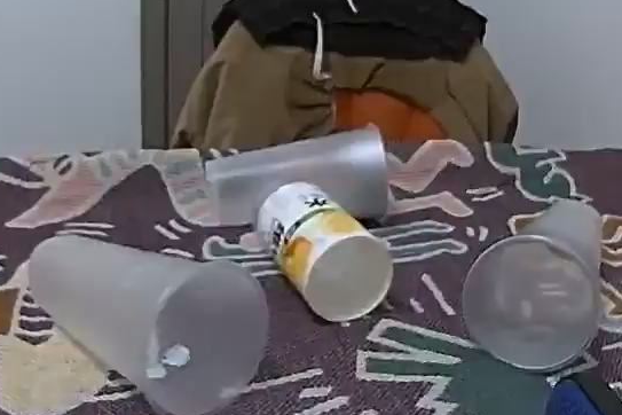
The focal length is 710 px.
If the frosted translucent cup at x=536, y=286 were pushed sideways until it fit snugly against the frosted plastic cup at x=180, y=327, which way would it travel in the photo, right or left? left
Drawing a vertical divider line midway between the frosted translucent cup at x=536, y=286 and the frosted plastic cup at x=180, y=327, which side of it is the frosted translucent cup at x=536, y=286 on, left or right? right
